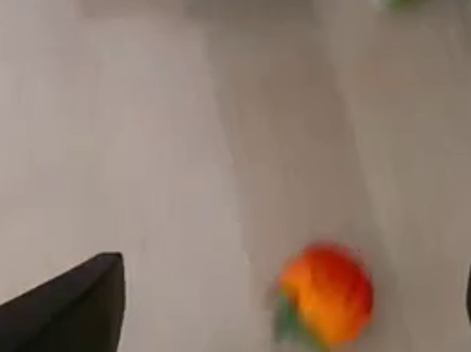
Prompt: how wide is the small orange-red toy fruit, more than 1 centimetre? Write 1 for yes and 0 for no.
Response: 1

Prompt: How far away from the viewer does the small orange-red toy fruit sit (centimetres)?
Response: 17.8 centimetres

